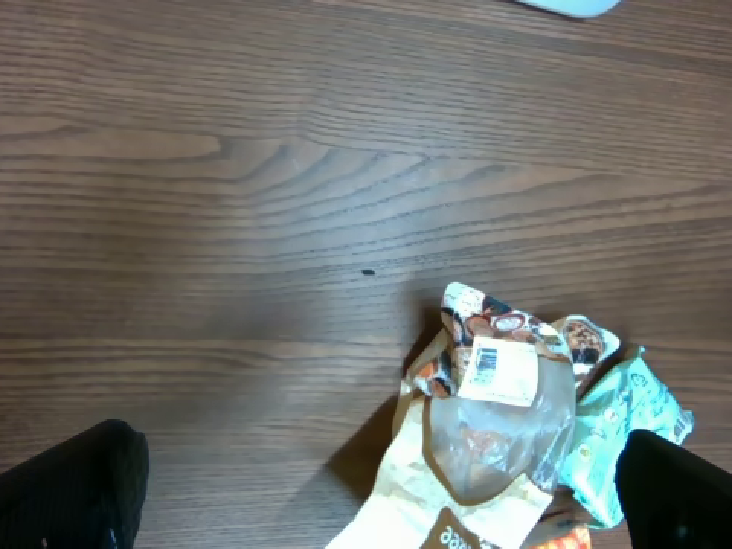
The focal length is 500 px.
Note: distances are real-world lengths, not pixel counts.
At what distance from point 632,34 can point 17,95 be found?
402 mm

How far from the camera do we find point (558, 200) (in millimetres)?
348

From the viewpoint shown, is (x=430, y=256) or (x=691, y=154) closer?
(x=430, y=256)

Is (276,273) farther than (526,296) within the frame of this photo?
No

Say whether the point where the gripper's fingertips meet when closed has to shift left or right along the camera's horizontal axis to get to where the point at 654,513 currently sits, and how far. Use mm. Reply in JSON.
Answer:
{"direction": "right", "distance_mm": 48}

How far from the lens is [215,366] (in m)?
0.307

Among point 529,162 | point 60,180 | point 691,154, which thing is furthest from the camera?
point 691,154

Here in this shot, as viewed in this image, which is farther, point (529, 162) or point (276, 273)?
point (529, 162)

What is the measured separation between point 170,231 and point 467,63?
0.220m

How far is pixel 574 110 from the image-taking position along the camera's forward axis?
34.7 cm

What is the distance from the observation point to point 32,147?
281 mm

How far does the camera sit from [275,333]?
313mm

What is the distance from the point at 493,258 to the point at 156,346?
0.224 m

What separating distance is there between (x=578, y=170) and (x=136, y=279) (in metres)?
0.303

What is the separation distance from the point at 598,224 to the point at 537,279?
0.206 ft

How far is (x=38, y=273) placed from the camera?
11.21 inches

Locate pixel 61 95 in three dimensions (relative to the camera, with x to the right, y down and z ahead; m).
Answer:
(-0.172, -0.102, 0.283)

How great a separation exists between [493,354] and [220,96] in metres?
0.223

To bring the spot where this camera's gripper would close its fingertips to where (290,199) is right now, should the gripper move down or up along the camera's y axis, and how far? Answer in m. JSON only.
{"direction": "up", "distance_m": 0.081}

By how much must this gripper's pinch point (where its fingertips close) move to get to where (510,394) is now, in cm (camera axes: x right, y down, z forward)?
(8.4, 3.7, 19.6)

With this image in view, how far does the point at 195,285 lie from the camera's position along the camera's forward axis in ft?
0.991

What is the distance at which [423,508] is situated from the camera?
0.280 meters

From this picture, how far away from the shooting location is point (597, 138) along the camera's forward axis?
0.352 metres

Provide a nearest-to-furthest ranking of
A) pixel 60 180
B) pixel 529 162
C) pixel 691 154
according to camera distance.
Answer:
pixel 60 180
pixel 529 162
pixel 691 154

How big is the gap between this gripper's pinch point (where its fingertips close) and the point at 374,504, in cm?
19.4

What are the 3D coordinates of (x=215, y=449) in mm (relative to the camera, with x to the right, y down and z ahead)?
(-93, 109, 309)

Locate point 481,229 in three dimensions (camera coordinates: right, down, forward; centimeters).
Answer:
(7.9, -3.1, 33.7)
